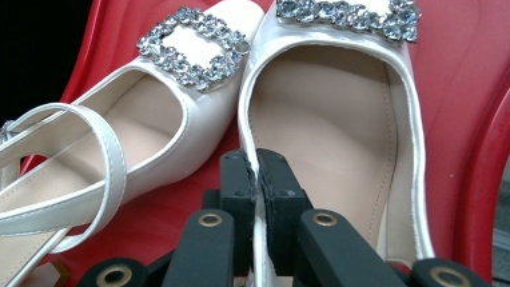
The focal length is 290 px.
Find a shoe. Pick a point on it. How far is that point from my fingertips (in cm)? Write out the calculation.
Where the fingertips would meet: at (249, 175), depth ≈ 11.2 cm
Shoe: at (156, 110), depth ≈ 17.2 cm
Forward = object depth - fingertip depth = 17.2 - 11.2 = 6.0 cm
Right of the fingertips ≈ -5.0 cm
Down from the fingertips ≈ -3.5 cm
Straight-line distance = √(forward² + right² + down²) = √(6.0² + (-5.0)² + (-3.5)²) = 8.6 cm
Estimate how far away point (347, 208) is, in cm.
13.8
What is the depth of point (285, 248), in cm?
8.2
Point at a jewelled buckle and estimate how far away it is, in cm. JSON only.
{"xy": [196, 76], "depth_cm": 13.9}
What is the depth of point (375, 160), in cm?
13.7
